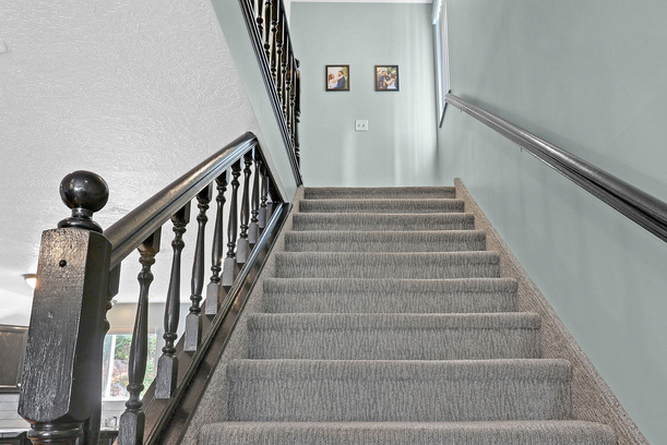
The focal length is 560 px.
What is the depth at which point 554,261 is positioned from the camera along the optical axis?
1.98 metres

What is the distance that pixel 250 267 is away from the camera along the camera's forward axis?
243 centimetres

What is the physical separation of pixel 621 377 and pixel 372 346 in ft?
2.86

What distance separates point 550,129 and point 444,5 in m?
3.54

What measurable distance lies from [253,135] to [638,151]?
1564mm

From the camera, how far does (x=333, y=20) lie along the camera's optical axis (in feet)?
20.8

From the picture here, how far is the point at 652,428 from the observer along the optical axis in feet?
4.05

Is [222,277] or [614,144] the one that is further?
[222,277]

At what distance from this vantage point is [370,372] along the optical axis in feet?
5.51

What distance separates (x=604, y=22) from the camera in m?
1.58

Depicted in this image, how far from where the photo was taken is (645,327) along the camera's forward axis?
1.29 m

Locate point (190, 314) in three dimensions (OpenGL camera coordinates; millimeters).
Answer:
(-425, -282, -1708)

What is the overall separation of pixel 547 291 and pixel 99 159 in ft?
7.76

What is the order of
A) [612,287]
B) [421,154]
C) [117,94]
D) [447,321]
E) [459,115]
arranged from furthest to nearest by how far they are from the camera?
[421,154]
[459,115]
[117,94]
[447,321]
[612,287]

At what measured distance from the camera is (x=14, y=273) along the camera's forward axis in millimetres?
5846

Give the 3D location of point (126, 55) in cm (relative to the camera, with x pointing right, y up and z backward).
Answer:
(-74, 60, -217)

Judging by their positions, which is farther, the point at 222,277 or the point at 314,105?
the point at 314,105

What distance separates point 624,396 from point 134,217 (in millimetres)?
1265

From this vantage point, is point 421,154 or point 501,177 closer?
point 501,177

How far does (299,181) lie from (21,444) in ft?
13.7

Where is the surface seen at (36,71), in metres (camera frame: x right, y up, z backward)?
(-1.13, 0.57, -2.33)

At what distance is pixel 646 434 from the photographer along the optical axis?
49.3 inches

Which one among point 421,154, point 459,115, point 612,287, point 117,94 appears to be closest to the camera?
point 612,287
